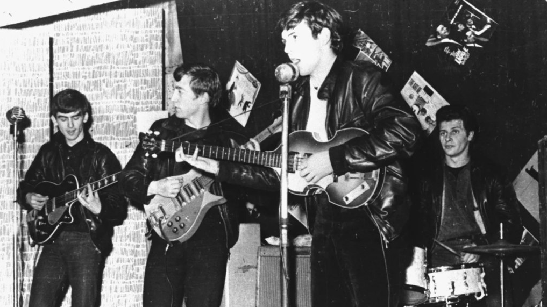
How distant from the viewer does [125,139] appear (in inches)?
187

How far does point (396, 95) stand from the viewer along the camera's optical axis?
3753 mm

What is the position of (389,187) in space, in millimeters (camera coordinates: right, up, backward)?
(638, -189, -3771)

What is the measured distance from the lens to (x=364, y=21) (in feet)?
15.7

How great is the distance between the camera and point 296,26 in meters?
4.10

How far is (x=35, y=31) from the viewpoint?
4844 mm

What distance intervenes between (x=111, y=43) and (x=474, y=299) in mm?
3028

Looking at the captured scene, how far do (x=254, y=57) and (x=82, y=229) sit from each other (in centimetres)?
165

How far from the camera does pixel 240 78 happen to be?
478 cm

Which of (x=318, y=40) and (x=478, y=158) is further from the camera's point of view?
(x=478, y=158)

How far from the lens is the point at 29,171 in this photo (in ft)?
15.4

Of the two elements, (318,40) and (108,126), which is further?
(108,126)

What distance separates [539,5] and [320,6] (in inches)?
68.2

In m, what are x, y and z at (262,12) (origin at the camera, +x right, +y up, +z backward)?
(-0.08, 0.99, -4.81)

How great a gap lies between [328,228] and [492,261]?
1.66 metres

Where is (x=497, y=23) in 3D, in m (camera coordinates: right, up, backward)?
(1.56, 0.90, -4.78)

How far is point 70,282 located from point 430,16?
3032 millimetres

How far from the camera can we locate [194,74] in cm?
456

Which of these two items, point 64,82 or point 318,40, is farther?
point 64,82

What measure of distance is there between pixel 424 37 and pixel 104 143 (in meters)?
2.34

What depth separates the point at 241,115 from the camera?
4683 millimetres
